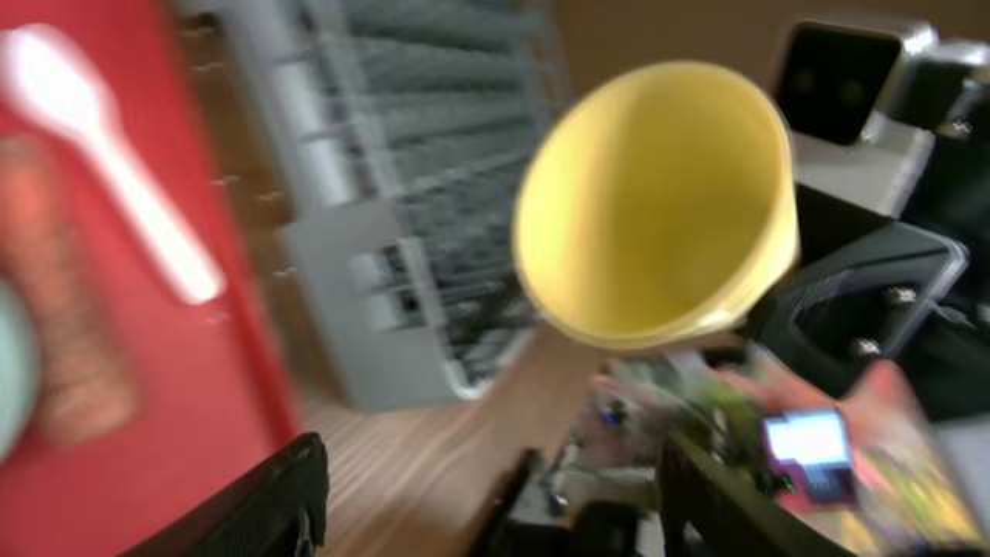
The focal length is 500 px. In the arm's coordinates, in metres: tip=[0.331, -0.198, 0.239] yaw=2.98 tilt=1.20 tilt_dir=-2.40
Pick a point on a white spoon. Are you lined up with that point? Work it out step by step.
White spoon: pixel (59, 93)
Where the gripper would land, going straight down: (3, 460)
Error right in the image ~ -0.031 m, ignoring height (the point only appears right of the landing spot because of the viewpoint)
Error up in the image ~ 0.175 m
Image right, in the arm's axes = (cos(yaw), sin(yaw)) = (cos(2.98), sin(2.98)) = (-0.987, 0.161)
Image up, in the arm's axes = (-sin(yaw), cos(yaw)) = (-0.161, -0.987)
Move = error right * image right + error up * image up = -0.031 * (-0.987, 0.161) + 0.175 * (-0.161, -0.987) = (0.002, -0.178) m
Target = tip + move = (0.331, -0.198) + (0.002, -0.178) = (0.333, -0.376) m
Distance to move = sqrt(0.002**2 + (-0.178)**2) = 0.178 m
Lined up (within 0.02 m)? 0.178 >= 0.02, so no
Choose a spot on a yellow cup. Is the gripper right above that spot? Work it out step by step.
Yellow cup: pixel (652, 225)
Where the gripper would land, going straight down: (3, 460)
Error right in the image ~ 0.065 m
Error up in the image ~ 0.073 m
Image right, in the arm's axes = (cos(yaw), sin(yaw)) = (cos(2.98), sin(2.98)) = (-0.987, 0.161)
Image up, in the arm's axes = (-sin(yaw), cos(yaw)) = (-0.161, -0.987)
Move = error right * image right + error up * image up = 0.065 * (-0.987, 0.161) + 0.073 * (-0.161, -0.987) = (-0.076, -0.062) m
Target = tip + move = (0.331, -0.198) + (-0.076, -0.062) = (0.255, -0.260) m
Distance to move = sqrt((-0.076)**2 + (-0.062)**2) = 0.098 m
Lined up (within 0.02 m)? 0.098 >= 0.02, so no
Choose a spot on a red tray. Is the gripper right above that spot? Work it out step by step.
Red tray: pixel (95, 495)
Where the gripper would land, going straight down: (3, 460)
Error right in the image ~ 0.039 m
Error up in the image ~ -0.016 m
Image right, in the arm's axes = (cos(yaw), sin(yaw)) = (cos(2.98), sin(2.98)) = (-0.987, 0.161)
Image up, in the arm's axes = (-sin(yaw), cos(yaw)) = (-0.161, -0.987)
Move = error right * image right + error up * image up = 0.039 * (-0.987, 0.161) + (-0.016) * (-0.161, -0.987) = (-0.036, 0.022) m
Target = tip + move = (0.331, -0.198) + (-0.036, 0.022) = (0.295, -0.176) m
Distance to move = sqrt((-0.036)**2 + 0.022**2) = 0.042 m
Lined up (within 0.02 m)? 0.042 >= 0.02, so no
